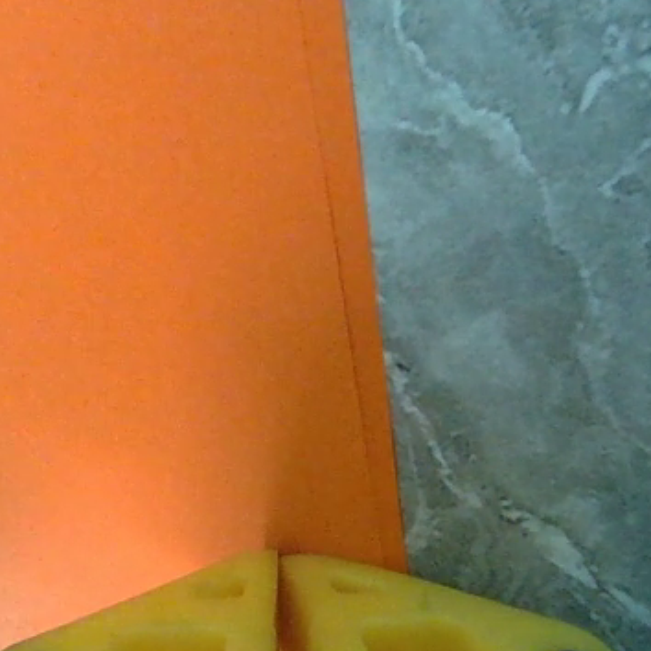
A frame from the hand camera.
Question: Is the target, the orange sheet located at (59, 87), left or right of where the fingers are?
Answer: Easy: left.

